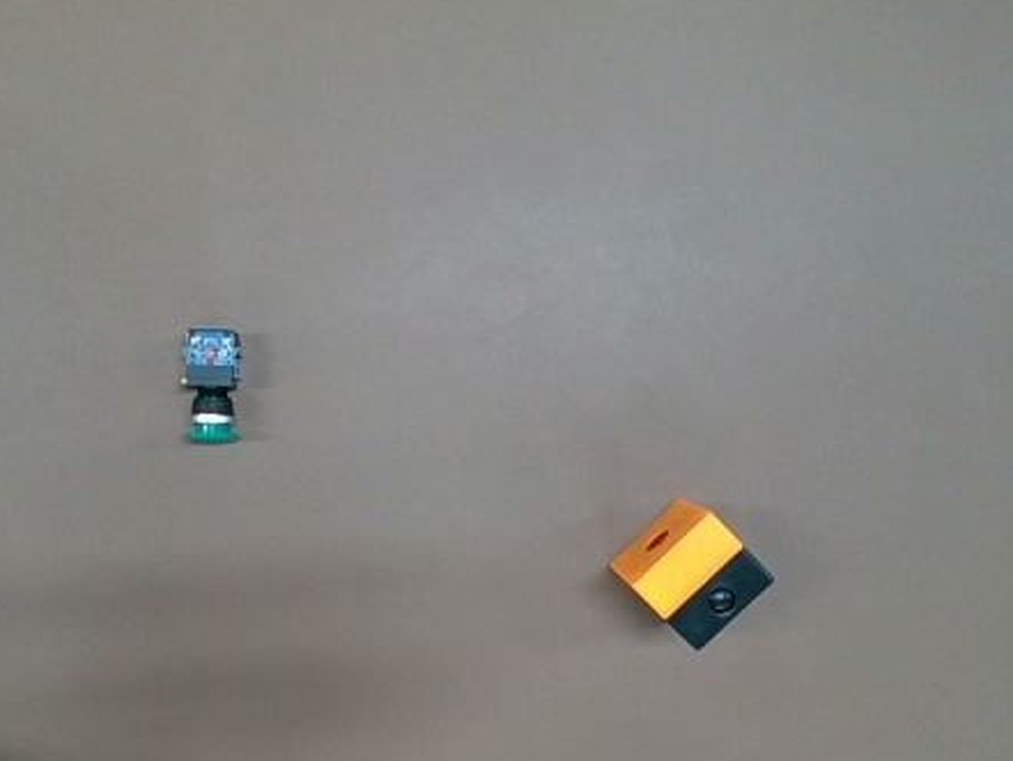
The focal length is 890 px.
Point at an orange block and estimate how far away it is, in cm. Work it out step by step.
Pixel: (685, 543)
Edges: (639, 593), (715, 516)
Apparent span = √((715 − 639)² + (593 − 516)²) = 108 px
True span ≈ 7.0 cm
Distance from the camera = focal length × true span ÷ apparent span = 890 × 7.0 ÷ 108 = 57.7 cm
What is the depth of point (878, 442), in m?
0.645
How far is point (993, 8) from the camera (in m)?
0.605
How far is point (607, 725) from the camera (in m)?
0.678
